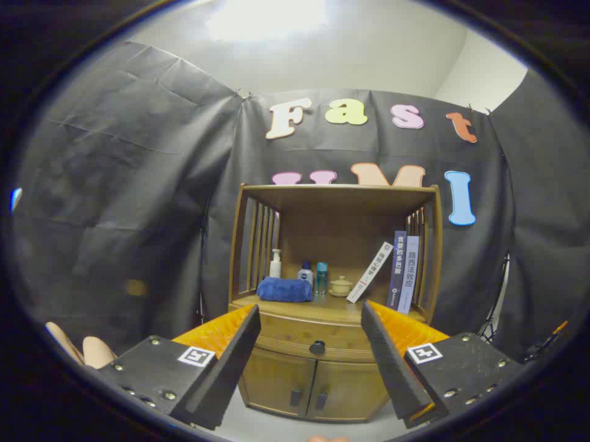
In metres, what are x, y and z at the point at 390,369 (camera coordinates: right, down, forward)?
(0.045, 0.084, 0.064)

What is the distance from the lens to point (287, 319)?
0.45 meters

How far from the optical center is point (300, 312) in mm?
493

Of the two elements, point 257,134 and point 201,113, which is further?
point 257,134

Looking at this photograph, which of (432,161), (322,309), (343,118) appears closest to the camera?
(322,309)

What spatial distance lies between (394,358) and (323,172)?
0.93 m

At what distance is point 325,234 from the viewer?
81.4 centimetres

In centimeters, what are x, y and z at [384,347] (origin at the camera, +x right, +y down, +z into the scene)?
(4.7, 8.0, 8.1)

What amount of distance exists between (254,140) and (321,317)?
42.87 inches

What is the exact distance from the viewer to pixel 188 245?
2.750 ft

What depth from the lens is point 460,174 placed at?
0.73 metres

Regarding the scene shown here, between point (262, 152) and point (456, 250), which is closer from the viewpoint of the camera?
point (456, 250)

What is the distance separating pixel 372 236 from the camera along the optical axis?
755mm

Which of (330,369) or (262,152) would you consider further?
(262,152)

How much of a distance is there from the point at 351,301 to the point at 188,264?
0.72 meters

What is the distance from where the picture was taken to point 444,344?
0.06 metres

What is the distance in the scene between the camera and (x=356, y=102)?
3.318 feet

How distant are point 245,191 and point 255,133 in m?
0.73

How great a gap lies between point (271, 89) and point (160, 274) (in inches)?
62.11

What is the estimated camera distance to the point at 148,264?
613 millimetres

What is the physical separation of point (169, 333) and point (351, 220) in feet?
3.30

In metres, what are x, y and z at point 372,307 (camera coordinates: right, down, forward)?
(0.057, 0.075, 0.131)

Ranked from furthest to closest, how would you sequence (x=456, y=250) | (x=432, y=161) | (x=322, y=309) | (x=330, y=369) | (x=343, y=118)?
(x=343, y=118) > (x=432, y=161) > (x=456, y=250) > (x=322, y=309) > (x=330, y=369)
